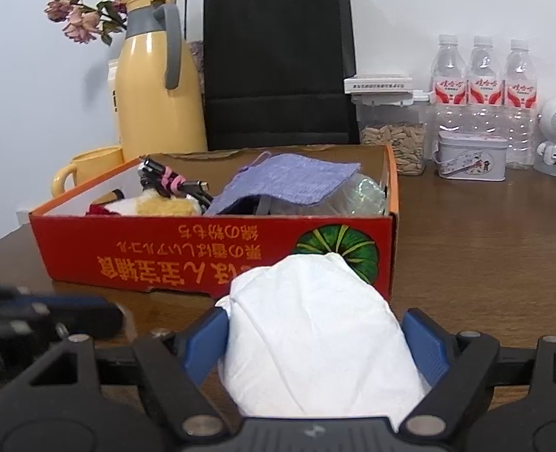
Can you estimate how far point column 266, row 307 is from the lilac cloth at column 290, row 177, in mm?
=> 184 mm
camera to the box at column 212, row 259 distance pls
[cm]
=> 26.7 cm
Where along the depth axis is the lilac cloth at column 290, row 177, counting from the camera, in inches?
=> 12.3 in
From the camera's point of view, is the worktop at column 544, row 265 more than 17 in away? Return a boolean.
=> false
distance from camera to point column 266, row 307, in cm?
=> 14.3 cm
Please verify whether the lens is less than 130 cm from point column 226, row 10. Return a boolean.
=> true
